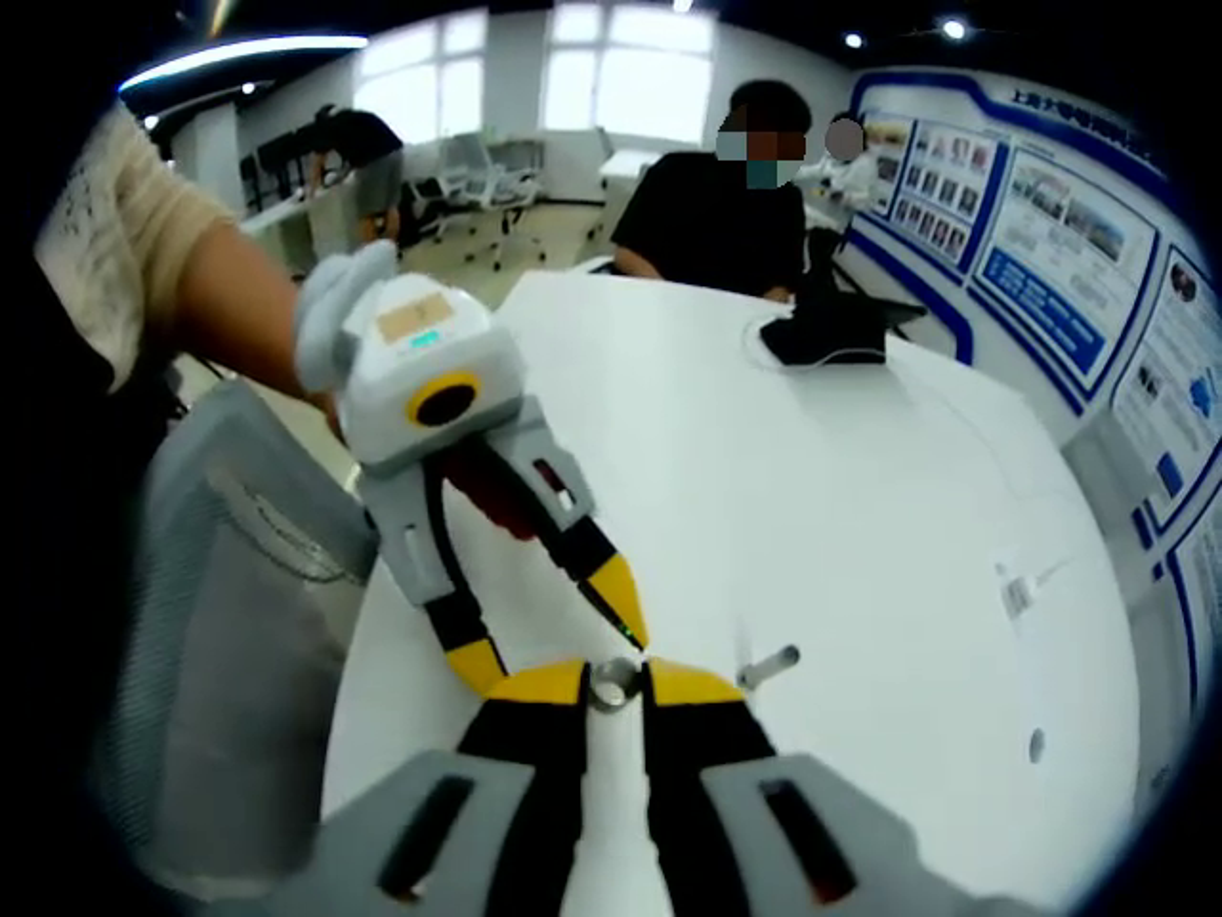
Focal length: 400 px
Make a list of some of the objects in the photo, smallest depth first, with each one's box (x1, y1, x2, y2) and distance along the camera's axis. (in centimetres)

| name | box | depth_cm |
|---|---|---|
| black device | [760, 229, 924, 365] | 42.2 |
| white office chair | [441, 134, 546, 271] | 194.1 |
| white office chair | [411, 174, 477, 245] | 283.7 |

